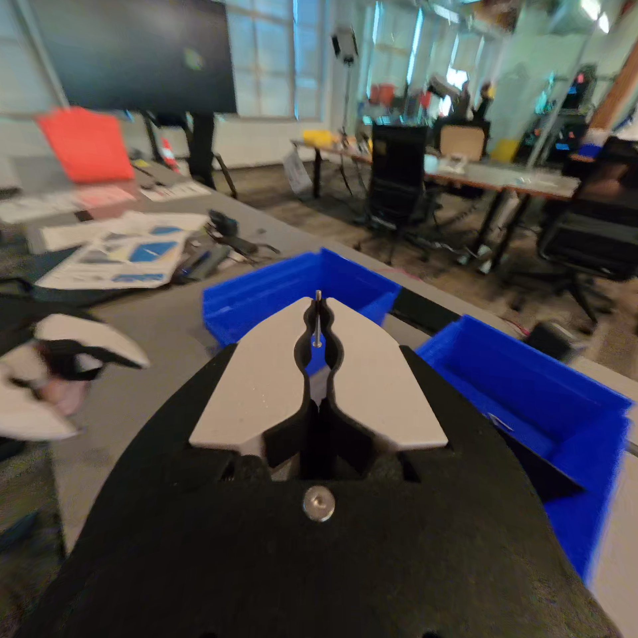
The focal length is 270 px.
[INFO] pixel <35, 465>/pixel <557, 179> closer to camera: Pixel <35, 465>.
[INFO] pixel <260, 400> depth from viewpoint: 0.075 meters.
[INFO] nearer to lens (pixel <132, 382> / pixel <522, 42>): Pixel <132, 382>.
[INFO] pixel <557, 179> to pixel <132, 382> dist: 2.892 meters.
